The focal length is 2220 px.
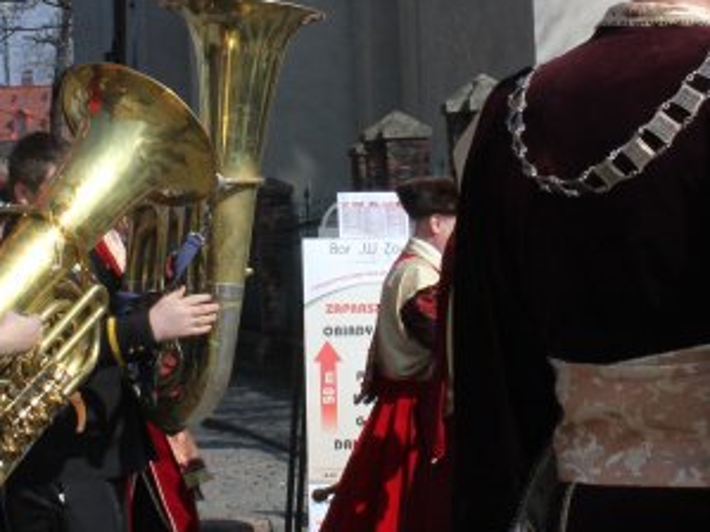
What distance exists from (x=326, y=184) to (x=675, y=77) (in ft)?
87.9

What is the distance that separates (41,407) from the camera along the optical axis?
576cm

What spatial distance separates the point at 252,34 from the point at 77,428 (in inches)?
55.9

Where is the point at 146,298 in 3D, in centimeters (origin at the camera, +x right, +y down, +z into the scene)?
(-63, 10, 671)

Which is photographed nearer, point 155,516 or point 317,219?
point 155,516

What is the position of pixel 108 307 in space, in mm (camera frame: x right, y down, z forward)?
(-700, 118, 6321)

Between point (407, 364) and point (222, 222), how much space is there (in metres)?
2.08

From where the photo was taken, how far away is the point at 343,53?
29.7 metres

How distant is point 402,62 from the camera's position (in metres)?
28.5

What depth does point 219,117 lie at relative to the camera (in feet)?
23.3

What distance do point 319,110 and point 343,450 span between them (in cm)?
1919

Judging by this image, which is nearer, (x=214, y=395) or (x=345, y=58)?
(x=214, y=395)

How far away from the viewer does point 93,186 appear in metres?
6.07

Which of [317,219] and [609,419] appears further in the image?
[317,219]

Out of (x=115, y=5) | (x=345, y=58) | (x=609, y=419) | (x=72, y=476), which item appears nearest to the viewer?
(x=609, y=419)

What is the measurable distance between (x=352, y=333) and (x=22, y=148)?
12.0ft

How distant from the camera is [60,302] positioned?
5.80 m

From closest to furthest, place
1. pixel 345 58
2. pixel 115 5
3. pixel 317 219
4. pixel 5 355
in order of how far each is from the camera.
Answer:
pixel 5 355
pixel 317 219
pixel 345 58
pixel 115 5

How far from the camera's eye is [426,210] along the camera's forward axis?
8712 millimetres

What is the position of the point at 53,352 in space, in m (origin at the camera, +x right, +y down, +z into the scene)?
(-0.78, 0.22, 5.79)

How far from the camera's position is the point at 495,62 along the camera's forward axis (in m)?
23.0

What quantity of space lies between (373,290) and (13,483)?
4.54 meters

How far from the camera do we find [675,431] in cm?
350
